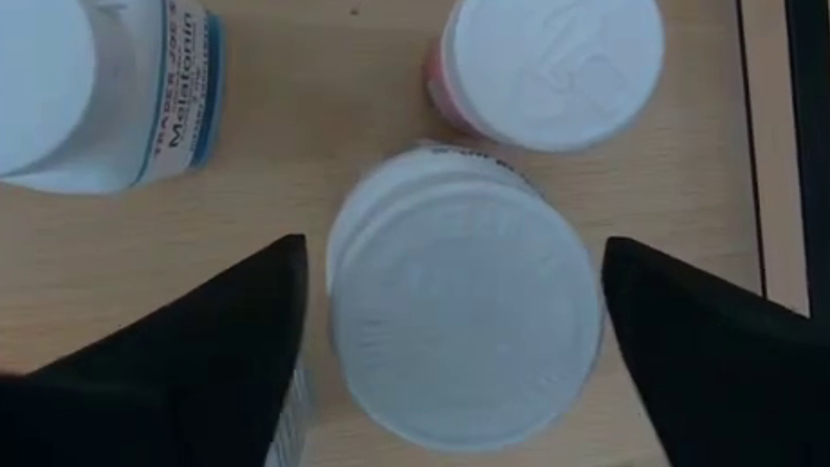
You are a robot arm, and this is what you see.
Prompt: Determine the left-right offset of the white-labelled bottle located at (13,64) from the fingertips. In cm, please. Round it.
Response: For the white-labelled bottle located at (13,64): 8 centimeters to the left.

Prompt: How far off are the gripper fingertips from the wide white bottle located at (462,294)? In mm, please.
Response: About 17 millimeters.

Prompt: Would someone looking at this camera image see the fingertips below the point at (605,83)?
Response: Yes.

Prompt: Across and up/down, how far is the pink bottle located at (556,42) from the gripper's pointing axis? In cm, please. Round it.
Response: Aligning the claw with the pink bottle located at (556,42) in the gripper's own frame takes 2 centimeters to the right and 4 centimeters up.

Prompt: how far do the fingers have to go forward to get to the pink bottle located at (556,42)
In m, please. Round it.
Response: Approx. 0.02 meters.

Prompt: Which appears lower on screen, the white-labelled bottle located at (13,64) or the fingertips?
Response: In the image, the fingertips appear lower than the white-labelled bottle located at (13,64).

